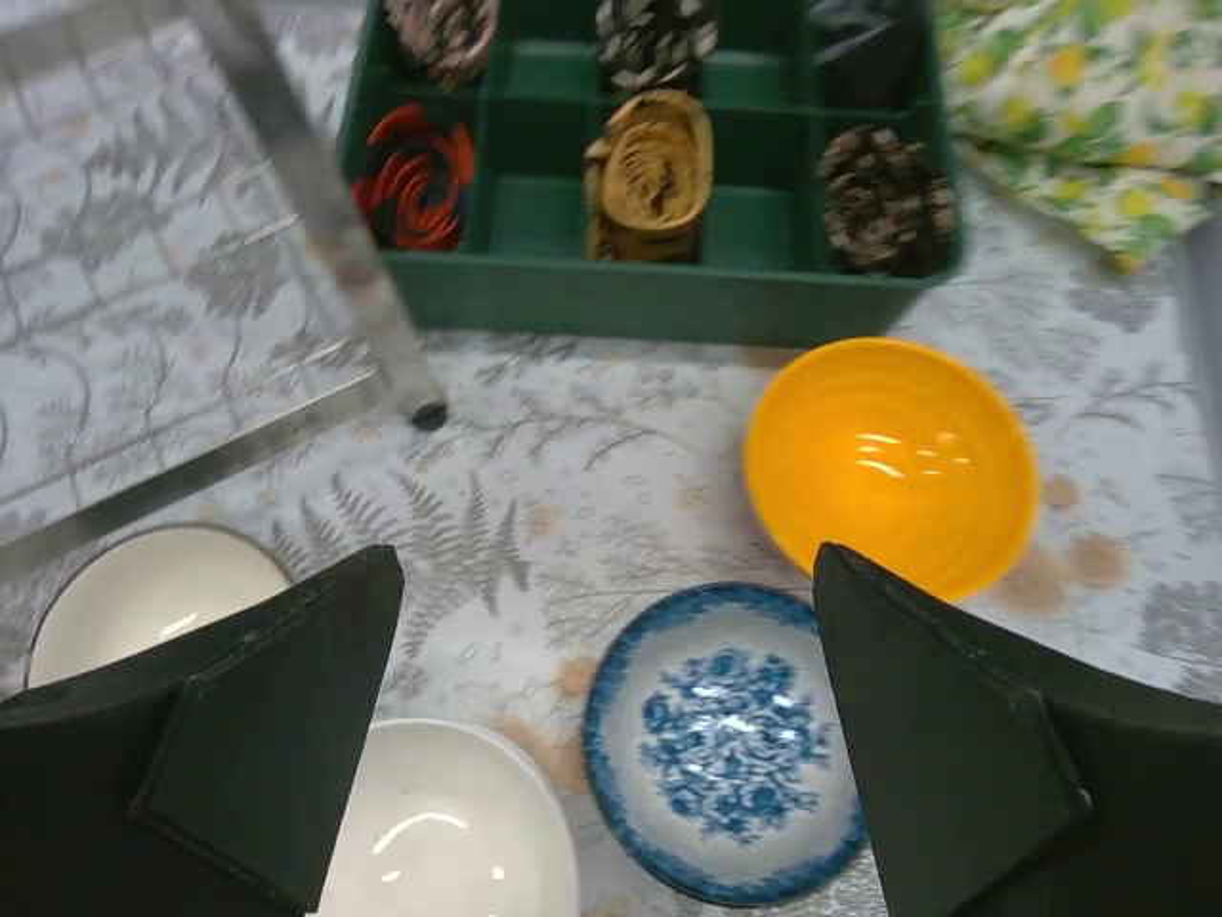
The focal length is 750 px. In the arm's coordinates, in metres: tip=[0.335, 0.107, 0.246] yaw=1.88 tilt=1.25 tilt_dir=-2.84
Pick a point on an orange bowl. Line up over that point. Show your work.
Orange bowl: at (892, 465)
Going straight down, the gripper lands at: (605, 663)
Error right in the image ≈ 0.137 m
Error up in the image ≈ 0.095 m
Image right, in the arm's axes = (cos(yaw), sin(yaw)) = (cos(1.88), sin(1.88)) = (-0.304, 0.953)
Image up, in the arm's axes = (-sin(yaw), cos(yaw)) = (-0.953, -0.304)
Move = error right · image right + error up · image up = 0.137 · (-0.304, 0.953) + 0.095 · (-0.953, -0.304) = (-0.132, 0.102) m
New position = tip + move = (0.335, 0.107) + (-0.132, 0.102) = (0.203, 0.209) m
Length of the move = √((-0.132)² + 0.102²) = 0.167 m
Already lined up (within 0.02 m)? 0.167 ≥ 0.02, so no
